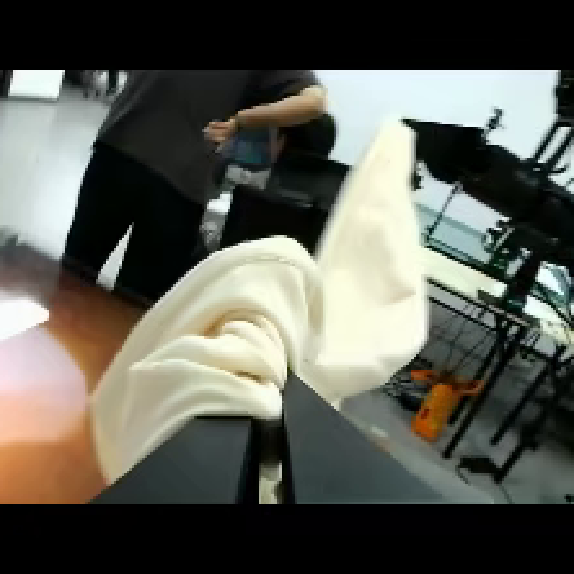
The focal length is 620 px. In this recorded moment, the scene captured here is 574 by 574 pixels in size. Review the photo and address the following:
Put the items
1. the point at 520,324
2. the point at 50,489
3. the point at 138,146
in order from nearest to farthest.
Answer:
the point at 50,489 < the point at 138,146 < the point at 520,324

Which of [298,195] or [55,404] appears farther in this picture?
[298,195]

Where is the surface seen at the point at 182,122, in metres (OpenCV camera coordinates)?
(-0.284, -0.447, 1.683)

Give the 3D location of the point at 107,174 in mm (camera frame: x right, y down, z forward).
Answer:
(-511, -321, 1754)

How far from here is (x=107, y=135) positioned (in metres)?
1.72

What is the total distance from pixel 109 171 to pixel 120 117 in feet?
0.51

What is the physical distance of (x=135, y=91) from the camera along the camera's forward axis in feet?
5.54

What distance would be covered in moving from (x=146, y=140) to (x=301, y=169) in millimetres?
483

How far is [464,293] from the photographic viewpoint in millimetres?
2654

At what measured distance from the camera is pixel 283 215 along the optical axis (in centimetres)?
185.5

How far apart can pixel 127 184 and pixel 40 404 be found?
91.9 cm

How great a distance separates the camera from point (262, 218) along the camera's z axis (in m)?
1.88

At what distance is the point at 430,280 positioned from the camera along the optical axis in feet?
8.85

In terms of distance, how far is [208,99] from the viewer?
167.8 centimetres

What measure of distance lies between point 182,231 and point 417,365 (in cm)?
202.4

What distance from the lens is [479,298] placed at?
8.647 ft

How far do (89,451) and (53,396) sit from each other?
0.14 m

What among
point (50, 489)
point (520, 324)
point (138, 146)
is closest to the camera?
point (50, 489)

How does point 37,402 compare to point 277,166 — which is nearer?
point 37,402

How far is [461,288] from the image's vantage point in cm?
270.2

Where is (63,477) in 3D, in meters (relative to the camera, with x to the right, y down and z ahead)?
(-0.310, 0.264, 0.846)

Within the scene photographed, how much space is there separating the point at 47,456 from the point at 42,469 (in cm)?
2.7

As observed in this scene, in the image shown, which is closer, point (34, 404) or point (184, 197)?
point (34, 404)
